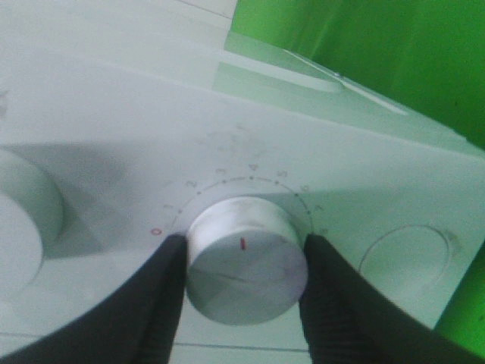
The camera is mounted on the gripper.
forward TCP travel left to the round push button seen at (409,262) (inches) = 0.5
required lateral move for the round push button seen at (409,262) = right
